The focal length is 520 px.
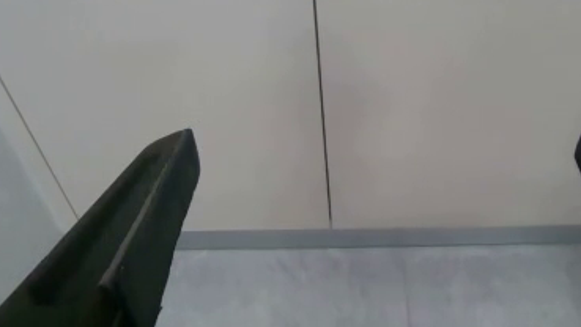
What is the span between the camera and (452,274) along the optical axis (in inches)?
35.67

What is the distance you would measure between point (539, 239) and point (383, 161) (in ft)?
1.332

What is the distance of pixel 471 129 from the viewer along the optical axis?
703 millimetres

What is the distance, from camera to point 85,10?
2.027 ft

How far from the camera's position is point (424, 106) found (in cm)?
68.1

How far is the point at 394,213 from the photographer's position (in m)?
0.837

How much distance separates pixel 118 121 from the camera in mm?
733

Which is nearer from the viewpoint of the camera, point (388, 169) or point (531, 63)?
point (531, 63)

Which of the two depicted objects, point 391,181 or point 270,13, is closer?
point 270,13

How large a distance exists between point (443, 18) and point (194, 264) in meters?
0.652

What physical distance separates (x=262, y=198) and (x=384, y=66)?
12.15 inches

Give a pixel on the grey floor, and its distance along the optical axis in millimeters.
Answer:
[370,319], 868 millimeters

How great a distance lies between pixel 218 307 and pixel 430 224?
0.404 meters

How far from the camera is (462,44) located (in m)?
0.612

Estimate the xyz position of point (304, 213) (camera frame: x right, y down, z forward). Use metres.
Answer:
(0.027, 0.082, 0.848)

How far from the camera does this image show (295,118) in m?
0.711

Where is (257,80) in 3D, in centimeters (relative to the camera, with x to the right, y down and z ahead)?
(-4.0, -10.8, 67.1)
